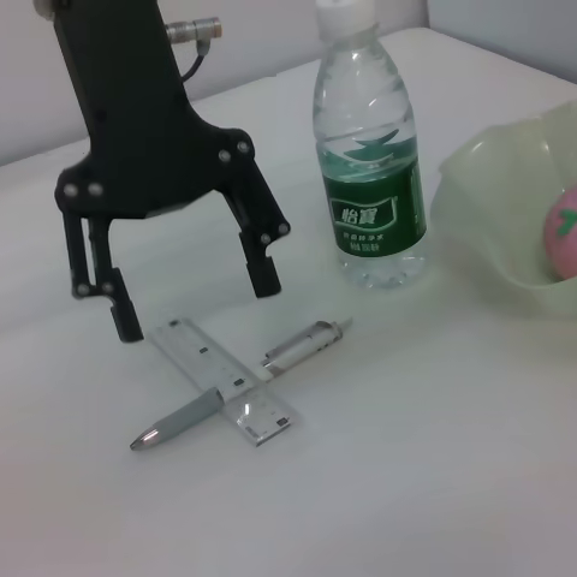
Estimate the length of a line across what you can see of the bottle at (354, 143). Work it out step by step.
Actual size ≈ 5.8 cm
Endpoints: (317, 148), (416, 136)
Apparent size = √((416 − 317)² + (148 − 136)²) = 100 px
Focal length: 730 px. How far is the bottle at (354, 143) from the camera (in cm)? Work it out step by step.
Distance = focal length × actual size / apparent size = 730 × 5.8 / 100 = 42.3 cm
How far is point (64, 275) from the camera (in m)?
0.570
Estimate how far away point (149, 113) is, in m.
0.320
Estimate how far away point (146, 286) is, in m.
0.533
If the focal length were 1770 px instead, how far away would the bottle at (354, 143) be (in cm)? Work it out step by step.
Distance = focal length × actual size / apparent size = 1770 × 5.8 / 100 = 102.7 cm
